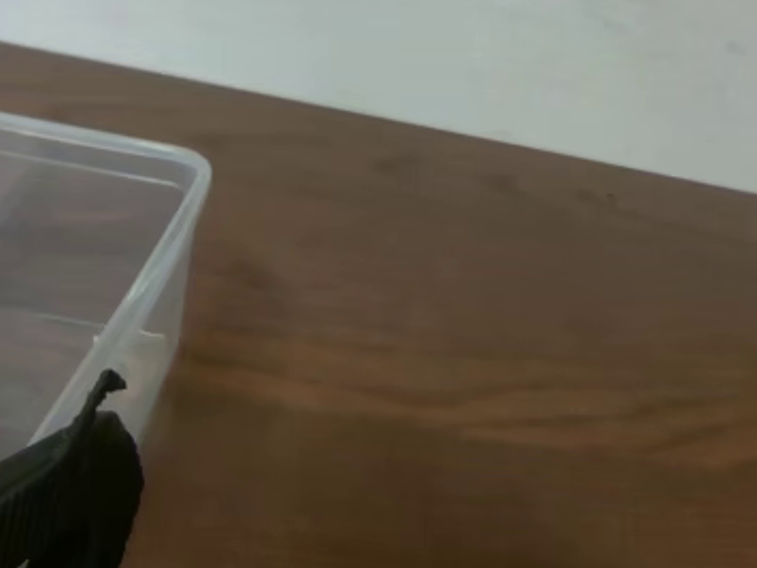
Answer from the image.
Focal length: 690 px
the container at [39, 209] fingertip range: 11 inches
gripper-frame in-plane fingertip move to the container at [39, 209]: 7 inches left / 2 inches down
